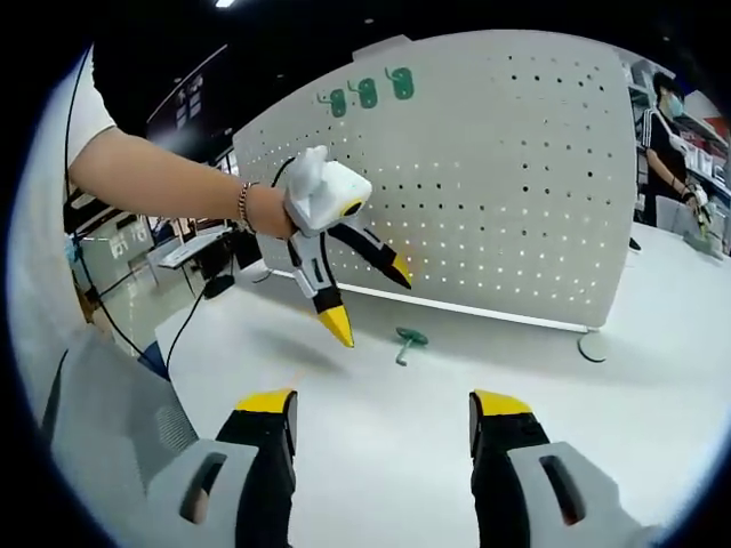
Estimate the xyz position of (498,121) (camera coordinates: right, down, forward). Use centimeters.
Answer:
(12.8, -16.9, 19.2)

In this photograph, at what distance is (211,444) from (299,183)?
20.9 centimetres

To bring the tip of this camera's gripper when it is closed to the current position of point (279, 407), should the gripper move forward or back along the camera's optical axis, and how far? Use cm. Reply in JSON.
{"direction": "back", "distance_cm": 4.2}

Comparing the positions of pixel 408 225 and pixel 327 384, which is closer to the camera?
pixel 327 384

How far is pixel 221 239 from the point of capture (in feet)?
2.27

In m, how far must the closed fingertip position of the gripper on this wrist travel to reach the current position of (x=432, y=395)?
0.12

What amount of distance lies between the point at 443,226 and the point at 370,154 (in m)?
0.14

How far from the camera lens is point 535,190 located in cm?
20.9

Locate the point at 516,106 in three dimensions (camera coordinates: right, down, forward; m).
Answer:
(0.144, -0.182, 0.172)

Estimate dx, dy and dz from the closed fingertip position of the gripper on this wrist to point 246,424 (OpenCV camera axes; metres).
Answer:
(-0.062, -0.001, -0.058)

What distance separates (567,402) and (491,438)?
20.0 cm

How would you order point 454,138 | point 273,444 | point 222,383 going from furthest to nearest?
point 222,383
point 454,138
point 273,444

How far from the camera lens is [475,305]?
32.2 centimetres

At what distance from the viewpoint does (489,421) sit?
0.07m

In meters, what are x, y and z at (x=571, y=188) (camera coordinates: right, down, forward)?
(0.206, -0.098, 0.182)

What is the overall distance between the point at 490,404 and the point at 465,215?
0.23 m

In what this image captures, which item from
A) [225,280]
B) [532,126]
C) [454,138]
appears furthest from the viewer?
[225,280]

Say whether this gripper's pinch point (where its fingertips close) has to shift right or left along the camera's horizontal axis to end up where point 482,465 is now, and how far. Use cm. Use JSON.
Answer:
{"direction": "right", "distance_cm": 2.6}

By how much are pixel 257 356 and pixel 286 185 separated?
1.009 feet

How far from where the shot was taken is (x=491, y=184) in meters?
0.23

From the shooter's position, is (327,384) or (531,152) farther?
(327,384)

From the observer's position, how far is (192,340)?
36.5 cm

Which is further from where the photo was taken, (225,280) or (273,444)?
(225,280)

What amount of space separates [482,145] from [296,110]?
0.976ft

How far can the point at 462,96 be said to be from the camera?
0.644ft

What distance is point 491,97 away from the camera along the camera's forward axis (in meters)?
0.18

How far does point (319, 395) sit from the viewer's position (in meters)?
0.24
